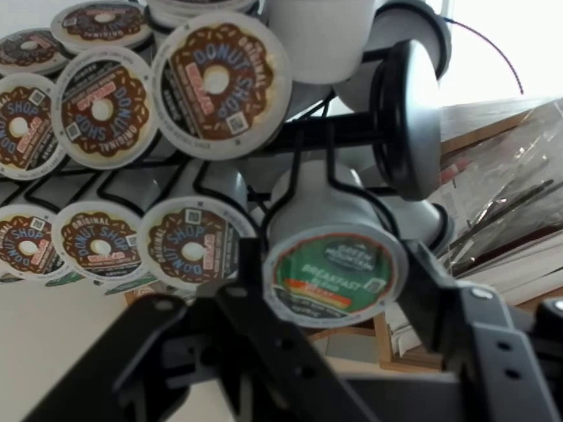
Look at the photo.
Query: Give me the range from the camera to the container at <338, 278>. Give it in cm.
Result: about 15.1 cm
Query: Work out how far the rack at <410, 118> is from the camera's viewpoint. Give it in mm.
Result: about 186 mm
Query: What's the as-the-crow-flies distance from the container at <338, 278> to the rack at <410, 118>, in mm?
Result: about 73 mm
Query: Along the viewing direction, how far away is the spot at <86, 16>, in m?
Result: about 0.225 m
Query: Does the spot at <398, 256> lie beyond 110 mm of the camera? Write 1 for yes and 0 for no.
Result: 1
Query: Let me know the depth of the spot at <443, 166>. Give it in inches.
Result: about 14.3 in
